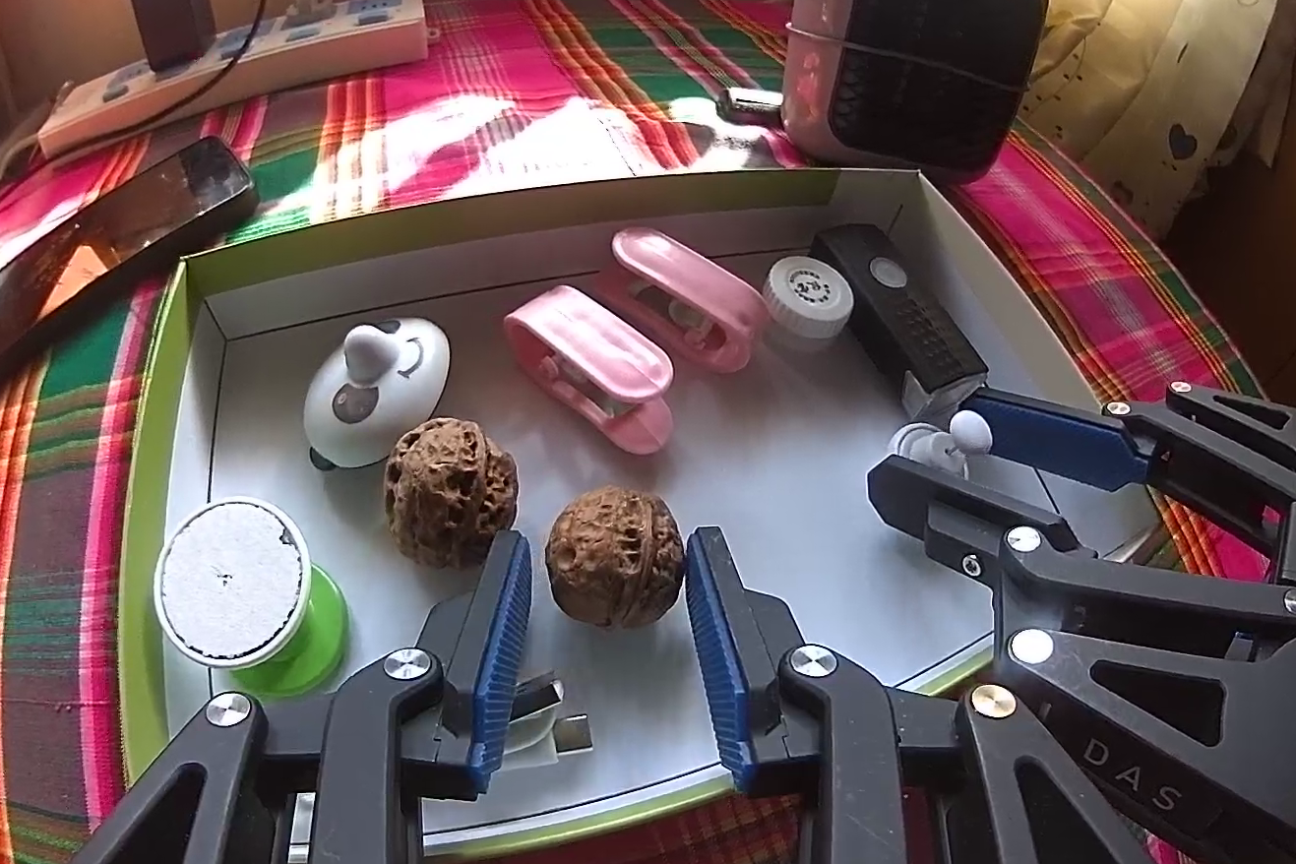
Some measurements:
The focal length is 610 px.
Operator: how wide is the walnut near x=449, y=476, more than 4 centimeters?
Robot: No
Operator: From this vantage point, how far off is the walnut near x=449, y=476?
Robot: The walnut near x=449, y=476 lies at roughly 11.7 centimeters from the camera.
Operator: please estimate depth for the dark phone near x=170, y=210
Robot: The z-distance from the camera to the dark phone near x=170, y=210 is 18.8 centimeters.
